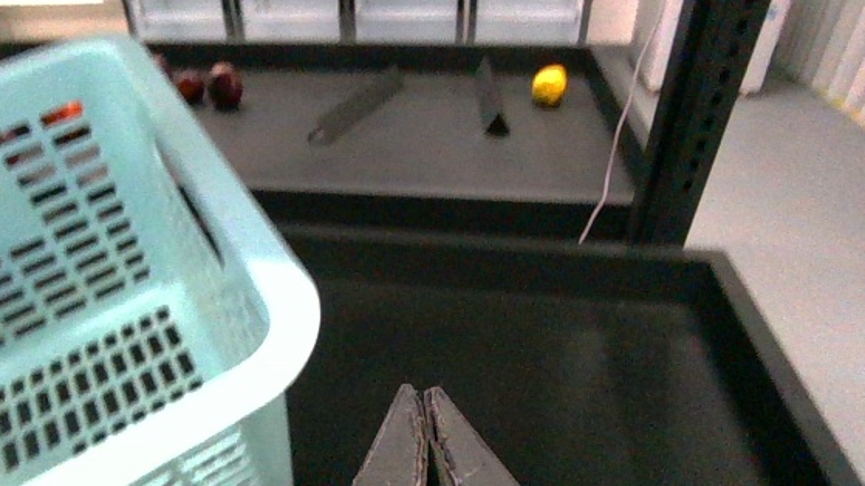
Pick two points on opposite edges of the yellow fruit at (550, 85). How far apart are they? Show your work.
Physical size: about 8.4 cm
Endpoints: (550, 65), (550, 107)
Size in the image = 107 - 65 = 42 px
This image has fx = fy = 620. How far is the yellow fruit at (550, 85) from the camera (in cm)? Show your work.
Depth = focal length * physical size / size in the image = 620 * 8.4 / 42 = 124.0 cm
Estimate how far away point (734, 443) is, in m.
0.601
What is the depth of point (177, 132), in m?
0.302
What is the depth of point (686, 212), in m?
0.729
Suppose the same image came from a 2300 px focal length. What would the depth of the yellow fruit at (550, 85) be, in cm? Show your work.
Depth = focal length * physical size / size in the image = 2300 * 8.4 / 42 = 460.0 cm
